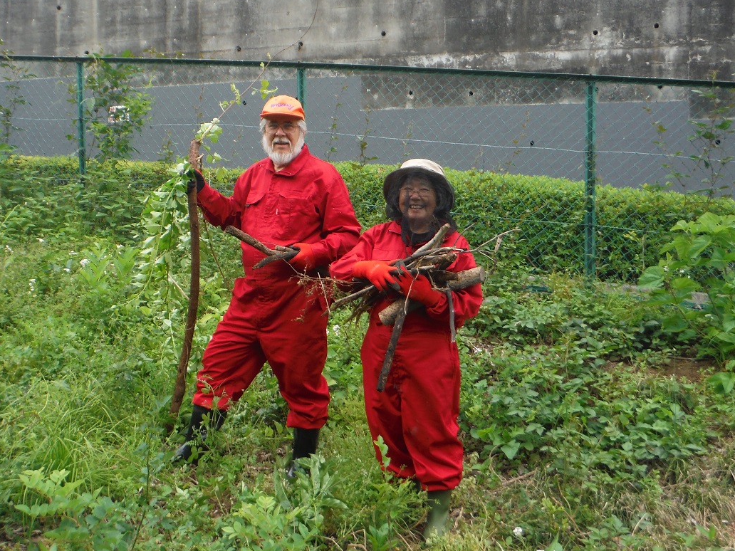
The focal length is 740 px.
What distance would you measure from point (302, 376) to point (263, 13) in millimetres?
14224

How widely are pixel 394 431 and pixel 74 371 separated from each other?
2.15m

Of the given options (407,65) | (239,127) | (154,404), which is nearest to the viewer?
(154,404)

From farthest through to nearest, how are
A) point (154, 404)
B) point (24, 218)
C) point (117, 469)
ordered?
point (24, 218)
point (154, 404)
point (117, 469)

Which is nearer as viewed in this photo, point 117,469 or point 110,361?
point 117,469

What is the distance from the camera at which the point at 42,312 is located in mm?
5310

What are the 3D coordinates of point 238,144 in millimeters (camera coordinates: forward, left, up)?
(8897, 1563, 1588)

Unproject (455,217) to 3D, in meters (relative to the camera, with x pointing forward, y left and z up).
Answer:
(6.66, -0.79, 0.52)

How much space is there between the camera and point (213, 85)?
9.03 metres

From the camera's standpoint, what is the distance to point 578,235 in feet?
20.8

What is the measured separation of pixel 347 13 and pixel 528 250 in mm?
11047

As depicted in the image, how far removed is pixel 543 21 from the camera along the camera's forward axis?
14444 mm

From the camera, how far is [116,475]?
3564 mm

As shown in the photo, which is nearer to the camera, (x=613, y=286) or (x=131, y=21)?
(x=613, y=286)

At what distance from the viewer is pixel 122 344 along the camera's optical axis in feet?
15.8

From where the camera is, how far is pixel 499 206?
6583 mm

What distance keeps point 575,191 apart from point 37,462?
4.84 m

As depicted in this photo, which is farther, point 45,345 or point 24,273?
point 24,273

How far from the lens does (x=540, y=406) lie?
4.56 m

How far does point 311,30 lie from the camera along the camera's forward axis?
16271 millimetres

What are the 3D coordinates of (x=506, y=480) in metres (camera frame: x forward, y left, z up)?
(4.27, -0.80, -1.18)

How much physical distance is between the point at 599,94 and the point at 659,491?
401 cm

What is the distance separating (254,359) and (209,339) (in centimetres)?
96
